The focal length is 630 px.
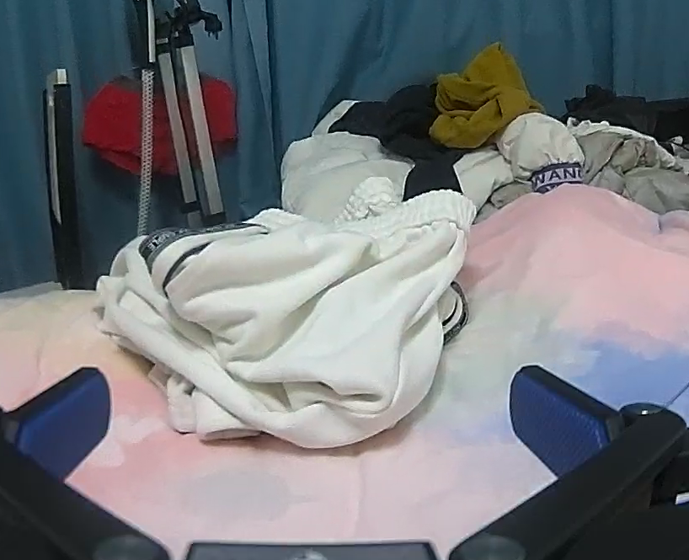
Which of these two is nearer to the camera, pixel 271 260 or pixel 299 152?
pixel 271 260

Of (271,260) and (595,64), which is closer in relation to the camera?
(271,260)

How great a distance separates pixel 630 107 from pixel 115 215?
139.8 centimetres

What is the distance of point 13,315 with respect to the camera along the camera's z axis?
64.2 cm

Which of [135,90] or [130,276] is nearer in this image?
[130,276]

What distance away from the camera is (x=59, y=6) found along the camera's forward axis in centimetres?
151.9

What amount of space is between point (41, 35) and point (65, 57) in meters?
0.106

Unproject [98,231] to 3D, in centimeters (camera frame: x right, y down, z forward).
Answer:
(-69.5, -13.3, 168.0)

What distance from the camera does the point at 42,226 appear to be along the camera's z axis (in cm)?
175.5

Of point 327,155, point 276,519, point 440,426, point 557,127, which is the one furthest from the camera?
point 327,155

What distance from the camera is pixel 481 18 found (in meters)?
1.561

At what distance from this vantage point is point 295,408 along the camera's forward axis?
0.420 metres

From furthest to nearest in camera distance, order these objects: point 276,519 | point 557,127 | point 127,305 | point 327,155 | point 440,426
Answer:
point 327,155 → point 557,127 → point 127,305 → point 440,426 → point 276,519

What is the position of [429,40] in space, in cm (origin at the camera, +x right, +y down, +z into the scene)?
(23.4, -63.9, 158.3)

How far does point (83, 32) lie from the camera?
155.9cm

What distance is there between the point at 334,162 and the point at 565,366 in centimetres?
96.9

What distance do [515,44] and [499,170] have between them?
0.588m

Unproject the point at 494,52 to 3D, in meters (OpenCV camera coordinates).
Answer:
(0.361, -0.533, 1.389)

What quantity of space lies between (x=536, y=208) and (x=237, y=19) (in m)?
1.178

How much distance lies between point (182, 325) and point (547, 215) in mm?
404

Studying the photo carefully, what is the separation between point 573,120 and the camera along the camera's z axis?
1.379 meters

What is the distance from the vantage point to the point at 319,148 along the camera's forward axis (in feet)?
4.733

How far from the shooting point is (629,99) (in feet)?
4.646
